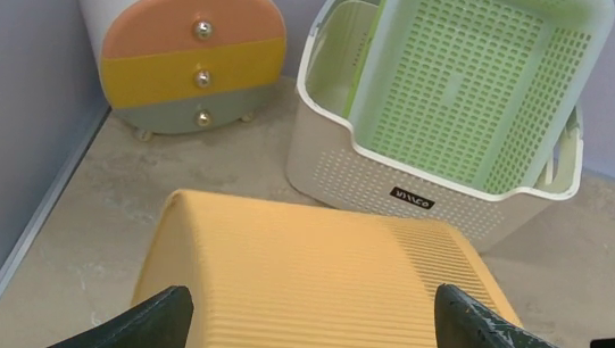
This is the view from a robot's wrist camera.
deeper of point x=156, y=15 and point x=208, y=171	point x=208, y=171
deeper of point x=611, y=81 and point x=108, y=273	point x=611, y=81
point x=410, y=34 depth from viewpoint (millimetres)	694
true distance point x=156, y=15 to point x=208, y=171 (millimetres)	239
